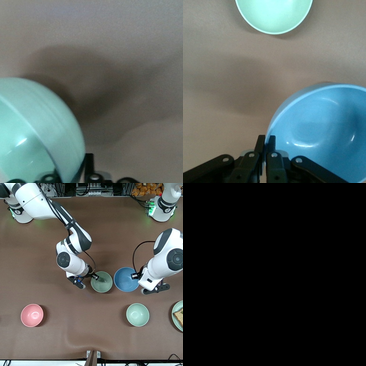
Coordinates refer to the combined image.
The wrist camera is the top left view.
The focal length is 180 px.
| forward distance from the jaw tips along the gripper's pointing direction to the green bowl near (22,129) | 2 inches |
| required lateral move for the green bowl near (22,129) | Left |
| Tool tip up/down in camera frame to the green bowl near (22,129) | Up |
